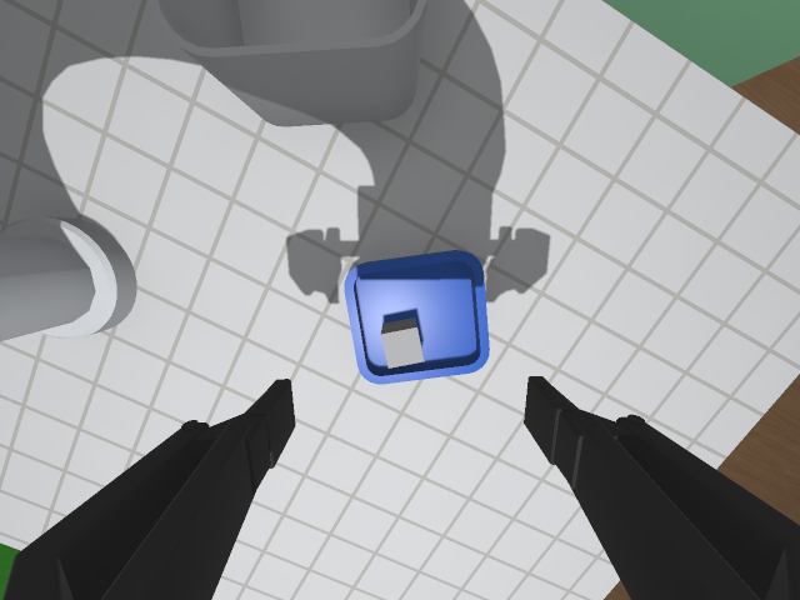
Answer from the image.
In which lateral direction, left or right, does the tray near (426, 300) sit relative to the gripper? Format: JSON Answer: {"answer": "right"}
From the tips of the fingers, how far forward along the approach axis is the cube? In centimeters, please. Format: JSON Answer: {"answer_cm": 8.2}
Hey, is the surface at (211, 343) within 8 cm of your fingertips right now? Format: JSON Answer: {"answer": false}
